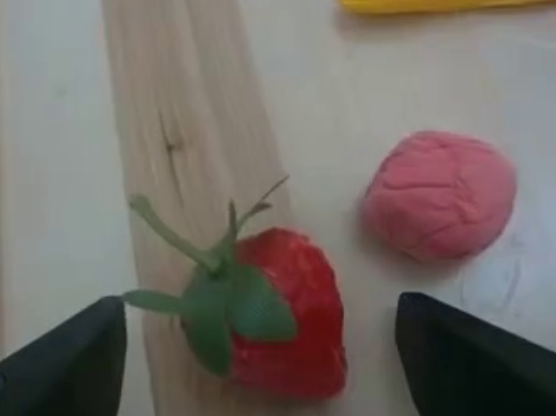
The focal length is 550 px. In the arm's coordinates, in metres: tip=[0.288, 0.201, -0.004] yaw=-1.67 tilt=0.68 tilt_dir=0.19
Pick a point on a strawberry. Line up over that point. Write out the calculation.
Strawberry: pixel (260, 307)
Spot straight below the gripper: (264, 313)
Gap right in the image ≈ 0.001 m
Gap up in the image ≈ -0.002 m
Image right, in the arm's axes = (cos(yaw), sin(yaw)) = (cos(-1.67), sin(-1.67)) = (-0.099, -0.995)
Image up, in the arm's axes = (-sin(yaw), cos(yaw)) = (0.995, -0.099)
Move = gap right * image right + gap up * image up = 0.001 * (-0.099, -0.995) + (-0.002) * (0.995, -0.099) = (-0.002, -0.001) m
Target = tip + move = (0.288, 0.201) + (-0.002, -0.001) = (0.286, 0.200) m
Distance to move = sqrt((-0.002)^2 + (-0.001)^2) = 0.002 m
Lined up to begin with (within 0.02 m)? 0.002 < 0.02, so yes
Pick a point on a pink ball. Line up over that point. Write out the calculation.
Pink ball: pixel (438, 197)
Spot straight below the gripper: (264, 313)
Gap right in the image ≈ 0.033 m
Gap up in the image ≈ 0.019 m
Image right, in the arm's axes = (cos(yaw), sin(yaw)) = (cos(-1.67), sin(-1.67)) = (-0.099, -0.995)
Image up, in the arm's axes = (-sin(yaw), cos(yaw)) = (0.995, -0.099)
Move = gap right * image right + gap up * image up = 0.033 * (-0.099, -0.995) + 0.019 * (0.995, -0.099) = (0.016, -0.035) m
Target = tip + move = (0.288, 0.201) + (0.016, -0.035) = (0.304, 0.166) m
Distance to move = sqrt(0.016^2 + (-0.035)^2) = 0.038 m
Lined up to begin with (within 0.02 m)? 0.038 >= 0.02, so no
